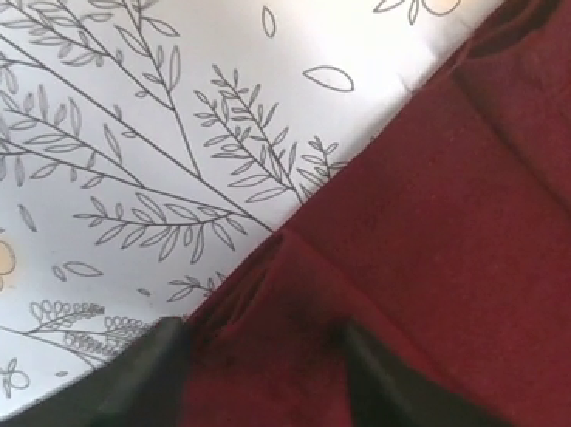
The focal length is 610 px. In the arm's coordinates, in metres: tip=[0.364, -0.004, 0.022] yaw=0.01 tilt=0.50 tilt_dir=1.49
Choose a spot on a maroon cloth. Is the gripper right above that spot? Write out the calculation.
Maroon cloth: at (550, 234)
Spot straight below the gripper: (258, 327)
Gap right in the image ≈ 0.072 m
Gap up in the image ≈ 0.024 m
Image right, in the arm's axes = (cos(yaw), sin(yaw)) = (cos(0.01), sin(0.01)) = (1.000, 0.010)
Image up, in the arm's axes = (-sin(yaw), cos(yaw)) = (-0.010, 1.000)
Move = gap right · image right + gap up · image up = 0.072 · (1.000, 0.010) + 0.024 · (-0.010, 1.000) = (0.072, 0.025) m
Goal = tip + move = (0.364, -0.004) + (0.072, 0.025) = (0.436, 0.021) m
Distance to move = √(0.072² + 0.025²) = 0.076 m
Lined up (within 0.02 m)? 0.076 ≥ 0.02, so no
